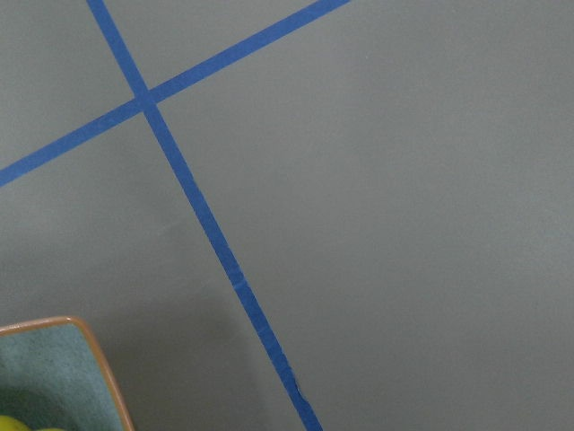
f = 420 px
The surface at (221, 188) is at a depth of 27.8 cm.
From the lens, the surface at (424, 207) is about 27.5 cm away.
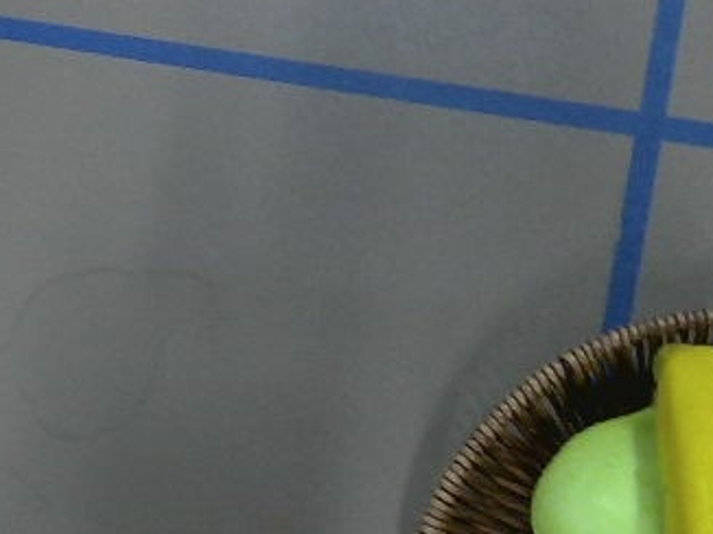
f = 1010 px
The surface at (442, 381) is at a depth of 39.5 cm.
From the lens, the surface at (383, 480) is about 39.0 cm away.
